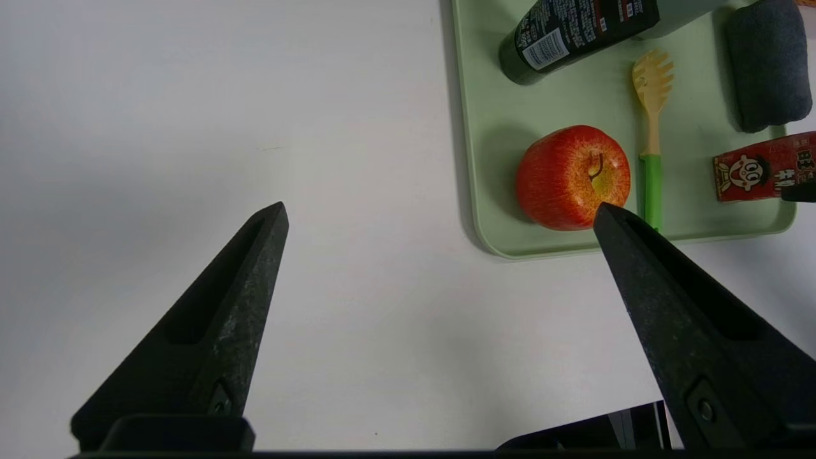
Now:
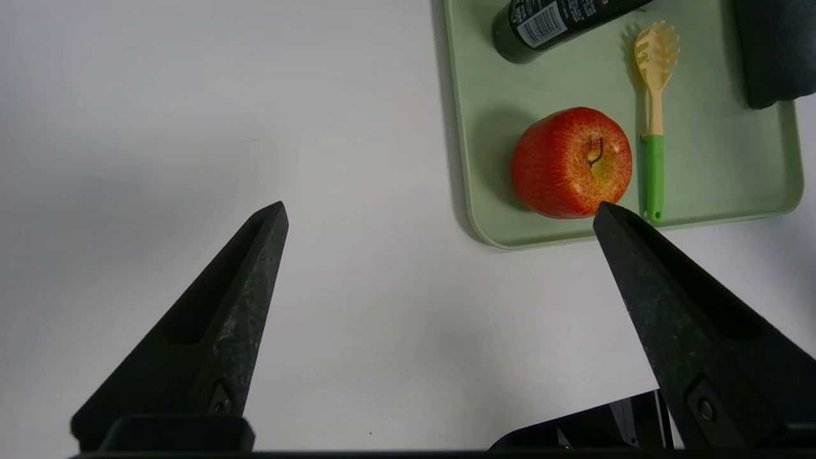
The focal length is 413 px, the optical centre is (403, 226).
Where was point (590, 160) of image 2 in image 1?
[591, 175]
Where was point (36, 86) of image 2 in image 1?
[78, 95]
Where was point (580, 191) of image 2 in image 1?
[581, 203]
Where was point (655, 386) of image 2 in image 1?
[655, 395]
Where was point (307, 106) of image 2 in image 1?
[325, 119]
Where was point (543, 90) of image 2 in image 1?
[546, 110]
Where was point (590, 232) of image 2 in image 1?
[592, 243]
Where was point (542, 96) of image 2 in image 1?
[545, 116]
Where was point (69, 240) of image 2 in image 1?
[99, 238]
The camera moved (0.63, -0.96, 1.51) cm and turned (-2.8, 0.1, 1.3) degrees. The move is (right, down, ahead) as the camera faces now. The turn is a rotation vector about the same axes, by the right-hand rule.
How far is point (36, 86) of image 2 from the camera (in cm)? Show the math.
Match in image 1: (78, 95)
Lens distortion: small
Corrected for the turn = (78, 95) rotated by (2.8, -0.1, -1.3) degrees = (68, 80)
Parallax in x = 68 − 36 = 32 px
Pixels from centre = 68 − 403 = -335 px
Depth = (focal length × move right − pixels from centre × move ahead) ÷ parallax = (413 × 0.63 − (-335) × 1.51) ÷ 32 = (260.19 − (-505.85)) ÷ 32 = 766.04 ÷ 32 = 23.9 cm
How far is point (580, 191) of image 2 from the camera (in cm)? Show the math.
Match in image 1: (581, 203)
Lens distortion: small
Corrected for the turn = (581, 203) rotated by (2.8, -0.1, -1.3) degrees = (580, 179)
Parallax in y = 179 − 191 = -12 px
Pixels from centre = 179 − 226 = -47 px
Depth = (focal length × move down − pixels from centre × move ahead) ÷ parallax = (413 × (-0.96) − (-47) × 1.51) ÷ (-12) = (-396.48 − (-70.97)) ÷ (-12) = -325.51 ÷ (-12) = 27.1 cm
